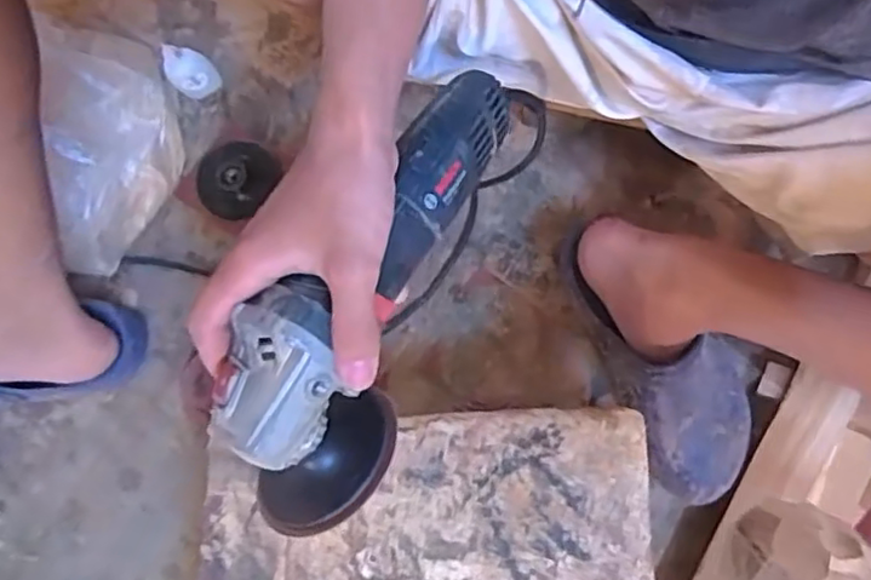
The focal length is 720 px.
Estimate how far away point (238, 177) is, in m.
0.740
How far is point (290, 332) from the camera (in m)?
0.379
